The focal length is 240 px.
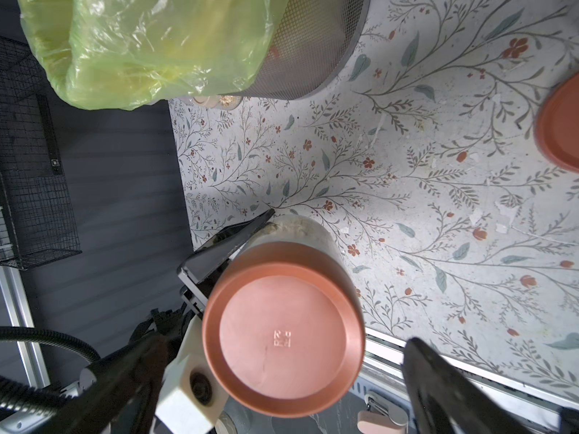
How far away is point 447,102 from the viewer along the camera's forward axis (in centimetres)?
26.1

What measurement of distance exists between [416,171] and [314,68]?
0.170 m

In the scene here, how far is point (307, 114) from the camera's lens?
37.9 centimetres

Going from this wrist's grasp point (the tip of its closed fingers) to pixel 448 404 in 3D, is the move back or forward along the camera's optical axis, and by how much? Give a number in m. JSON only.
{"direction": "back", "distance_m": 0.022}

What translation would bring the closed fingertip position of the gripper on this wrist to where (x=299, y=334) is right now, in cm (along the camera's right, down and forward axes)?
(0.5, 0.2, 2.0)

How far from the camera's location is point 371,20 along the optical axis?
29.3 cm

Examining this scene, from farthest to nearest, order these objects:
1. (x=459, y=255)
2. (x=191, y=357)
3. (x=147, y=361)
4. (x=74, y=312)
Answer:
(x=74, y=312)
(x=459, y=255)
(x=191, y=357)
(x=147, y=361)

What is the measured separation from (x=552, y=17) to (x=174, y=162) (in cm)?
78.2

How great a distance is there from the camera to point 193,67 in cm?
17.1

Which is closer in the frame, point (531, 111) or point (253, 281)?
point (253, 281)

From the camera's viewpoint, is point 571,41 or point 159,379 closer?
point 159,379

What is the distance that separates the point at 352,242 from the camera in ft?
1.223

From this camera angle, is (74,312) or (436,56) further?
(74,312)

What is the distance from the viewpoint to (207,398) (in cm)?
14.5

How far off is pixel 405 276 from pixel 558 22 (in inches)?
10.52

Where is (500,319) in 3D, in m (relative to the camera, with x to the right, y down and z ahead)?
(0.231, 0.104, 0.272)

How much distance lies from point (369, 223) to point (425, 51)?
0.654ft

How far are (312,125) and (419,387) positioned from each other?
0.345m

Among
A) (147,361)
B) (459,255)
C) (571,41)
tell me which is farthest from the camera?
(459,255)

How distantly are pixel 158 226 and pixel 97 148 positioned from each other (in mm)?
240

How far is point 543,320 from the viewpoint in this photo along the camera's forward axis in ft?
0.817

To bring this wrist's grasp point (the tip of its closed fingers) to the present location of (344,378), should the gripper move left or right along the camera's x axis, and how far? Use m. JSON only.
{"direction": "right", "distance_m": 0.027}

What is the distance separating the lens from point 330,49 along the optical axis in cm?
28.5

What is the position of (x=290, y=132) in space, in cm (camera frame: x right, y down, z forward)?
(0.1, -13.3, 40.7)

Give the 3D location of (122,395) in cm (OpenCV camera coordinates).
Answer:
(-4.8, 4.8, 7.0)

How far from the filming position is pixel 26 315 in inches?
20.14

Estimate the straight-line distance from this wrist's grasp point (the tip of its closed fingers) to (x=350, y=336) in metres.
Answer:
0.033
